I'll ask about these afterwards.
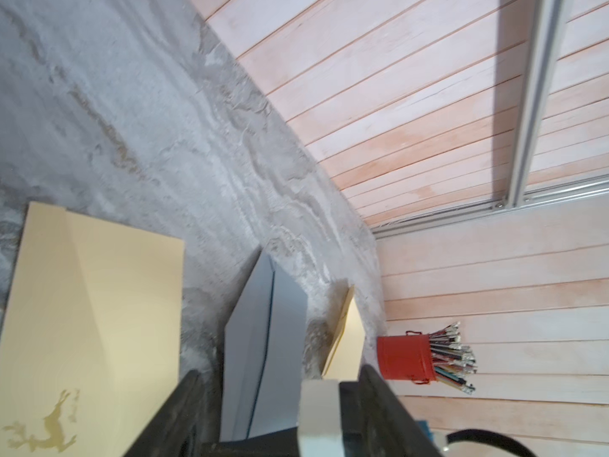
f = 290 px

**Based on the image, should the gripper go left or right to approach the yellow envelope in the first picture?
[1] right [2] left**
[2]

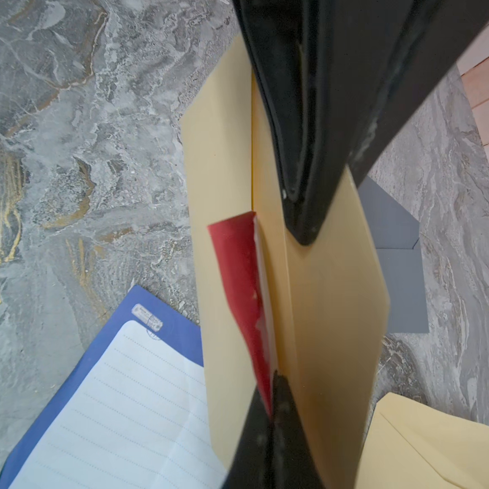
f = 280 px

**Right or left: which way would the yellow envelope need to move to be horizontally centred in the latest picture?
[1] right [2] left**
[2]

